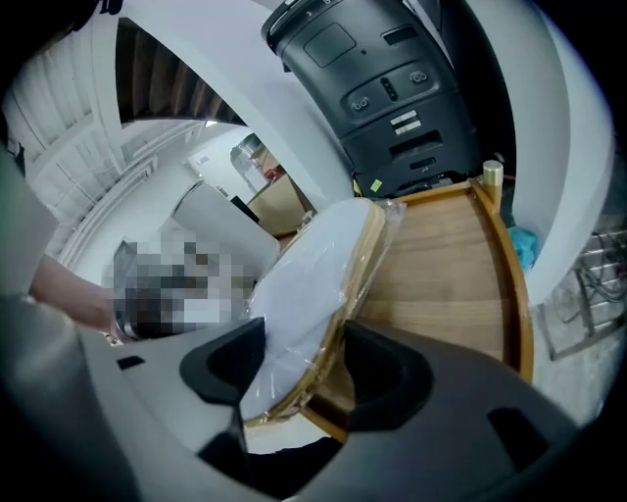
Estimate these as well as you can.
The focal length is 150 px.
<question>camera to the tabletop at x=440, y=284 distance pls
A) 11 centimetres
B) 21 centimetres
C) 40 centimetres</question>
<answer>A</answer>
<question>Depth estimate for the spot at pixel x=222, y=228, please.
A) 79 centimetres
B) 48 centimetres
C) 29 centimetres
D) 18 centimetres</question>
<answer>C</answer>
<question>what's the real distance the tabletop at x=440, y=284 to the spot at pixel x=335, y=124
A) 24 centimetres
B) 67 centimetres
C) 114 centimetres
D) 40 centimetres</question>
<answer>B</answer>
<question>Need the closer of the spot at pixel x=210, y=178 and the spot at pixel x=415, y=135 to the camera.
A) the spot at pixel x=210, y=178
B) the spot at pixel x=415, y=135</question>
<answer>B</answer>
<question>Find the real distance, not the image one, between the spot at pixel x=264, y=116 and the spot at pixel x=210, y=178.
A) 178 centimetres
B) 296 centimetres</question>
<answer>B</answer>
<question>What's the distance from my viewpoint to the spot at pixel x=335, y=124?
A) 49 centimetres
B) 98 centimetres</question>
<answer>A</answer>
